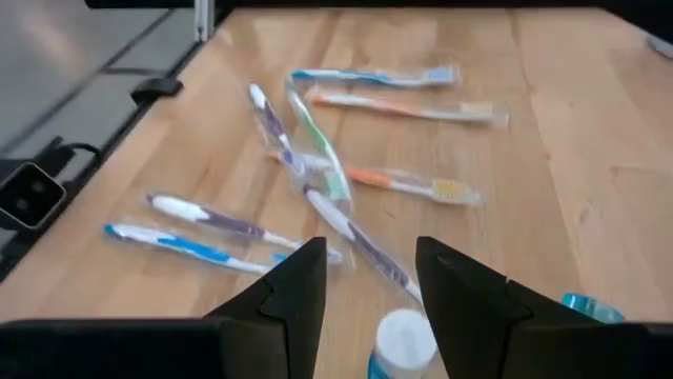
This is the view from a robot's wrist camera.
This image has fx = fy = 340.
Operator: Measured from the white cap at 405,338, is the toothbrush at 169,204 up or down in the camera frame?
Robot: up
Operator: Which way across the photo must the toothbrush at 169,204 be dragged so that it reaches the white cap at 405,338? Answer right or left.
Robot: right
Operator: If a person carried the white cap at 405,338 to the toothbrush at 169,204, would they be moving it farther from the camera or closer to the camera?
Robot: farther
